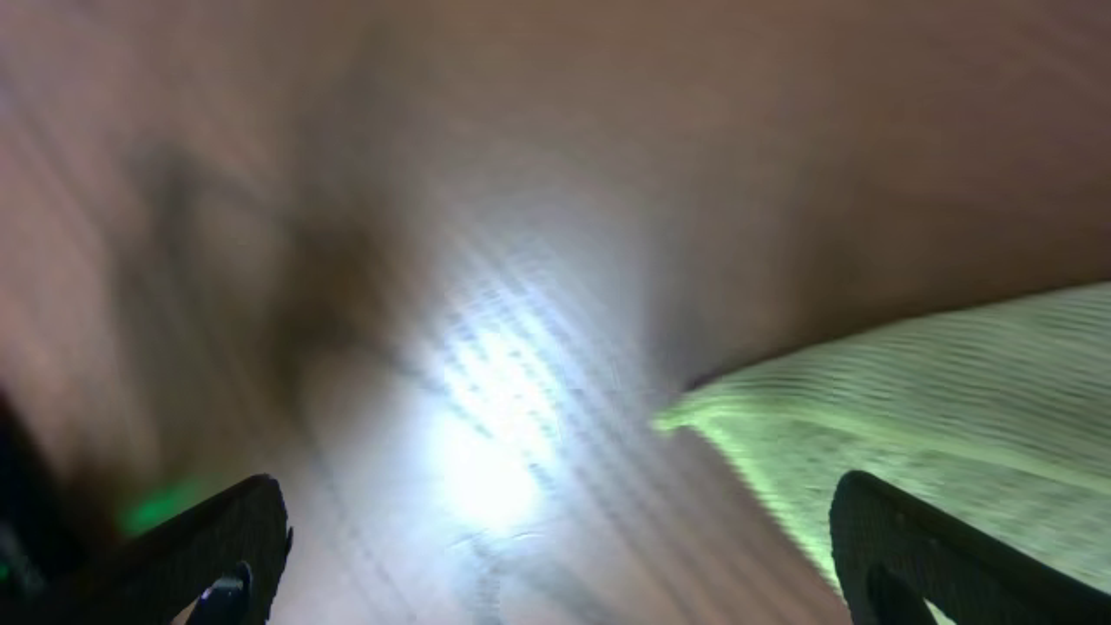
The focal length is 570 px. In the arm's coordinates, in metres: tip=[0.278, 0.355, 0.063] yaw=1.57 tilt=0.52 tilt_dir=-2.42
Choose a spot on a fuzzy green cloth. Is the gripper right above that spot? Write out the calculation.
Fuzzy green cloth: pixel (955, 400)
Going straight down, the gripper lands at: (643, 418)
Gap right in the image ≈ 0.077 m
Gap up in the image ≈ 0.011 m
Image right, in the arm's axes = (cos(yaw), sin(yaw)) = (cos(1.57), sin(1.57)) = (0.001, 1.000)
Image up, in the arm's axes = (-sin(yaw), cos(yaw)) = (-1.000, 0.001)
Move = gap right × image right + gap up × image up = 0.077 × (0.001, 1.000) + 0.011 × (-1.000, 0.001) = (-0.011, 0.077) m
New position = tip + move = (0.278, 0.355) + (-0.011, 0.077) = (0.267, 0.432) m
Length of the move = √((-0.011)² + 0.077²) = 0.078 m
Lined up (within 0.02 m)? 0.078 ≥ 0.02, so no
